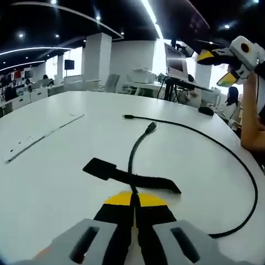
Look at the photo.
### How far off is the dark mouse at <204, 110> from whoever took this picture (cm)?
52.7

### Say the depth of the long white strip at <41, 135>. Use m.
0.233

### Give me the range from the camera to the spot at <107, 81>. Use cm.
222.1

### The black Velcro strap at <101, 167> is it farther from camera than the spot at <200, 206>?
Yep

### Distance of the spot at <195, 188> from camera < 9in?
Yep

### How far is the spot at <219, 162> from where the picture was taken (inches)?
7.6

